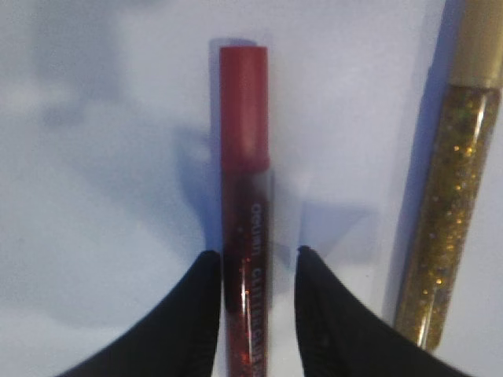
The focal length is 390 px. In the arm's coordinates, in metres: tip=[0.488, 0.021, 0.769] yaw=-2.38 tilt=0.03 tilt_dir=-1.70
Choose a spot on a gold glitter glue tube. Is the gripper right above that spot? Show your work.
Gold glitter glue tube: at (470, 106)
Spot straight below the gripper: (259, 277)
Offset right in the picture ~ 0.055 m
Offset up in the picture ~ 0.054 m
Picture right, in the arm's axes = (cos(yaw), sin(yaw)) = (cos(-2.38), sin(-2.38)) = (-0.724, -0.690)
Picture up, in the arm's axes = (-sin(yaw), cos(yaw)) = (0.690, -0.724)
Move = offset right * picture right + offset up * picture up = 0.055 * (-0.724, -0.690) + 0.054 * (0.690, -0.724) = (-0.003, -0.077) m
New position = tip + move = (0.488, 0.021) + (-0.003, -0.077) = (0.485, -0.056) m
Distance to move = sqrt((-0.003)**2 + (-0.077)**2) = 0.077 m
Lined up (within 0.02 m)? 0.077 >= 0.02, so no
